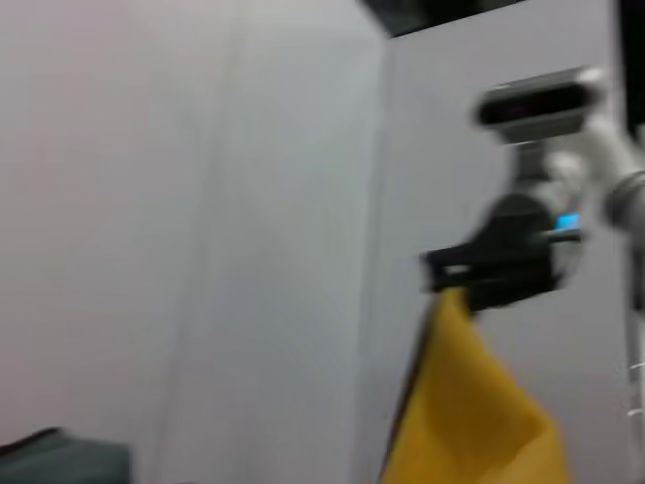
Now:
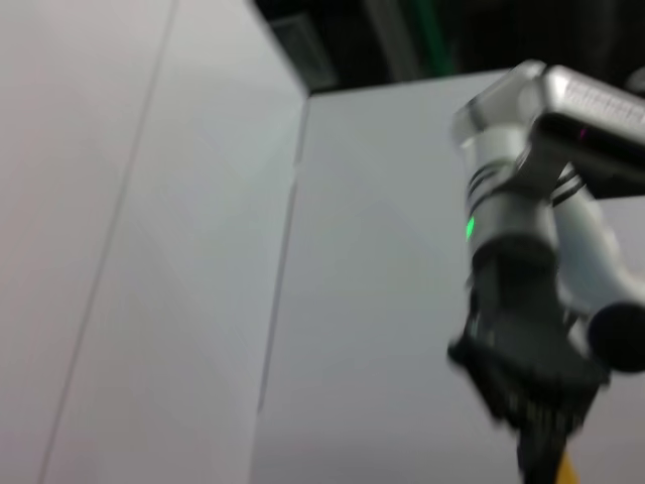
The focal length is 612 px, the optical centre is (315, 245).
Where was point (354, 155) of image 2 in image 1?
[438, 93]
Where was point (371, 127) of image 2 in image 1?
[454, 61]
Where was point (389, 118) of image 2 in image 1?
[472, 49]
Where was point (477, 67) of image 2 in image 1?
out of view
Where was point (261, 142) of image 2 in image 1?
[343, 91]
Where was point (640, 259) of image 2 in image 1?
out of view
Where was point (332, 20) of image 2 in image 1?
out of view
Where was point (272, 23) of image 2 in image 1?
out of view
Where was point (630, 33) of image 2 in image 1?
out of view
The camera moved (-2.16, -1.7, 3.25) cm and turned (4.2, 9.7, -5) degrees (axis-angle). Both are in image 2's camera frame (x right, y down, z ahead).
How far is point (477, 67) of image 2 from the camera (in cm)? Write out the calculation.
Match in image 1: out of view, so can't triangulate
Depth ≈ 320.9 cm
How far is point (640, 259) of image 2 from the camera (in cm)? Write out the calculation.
Match in image 1: out of view, so can't triangulate
Depth ≈ 140.7 cm
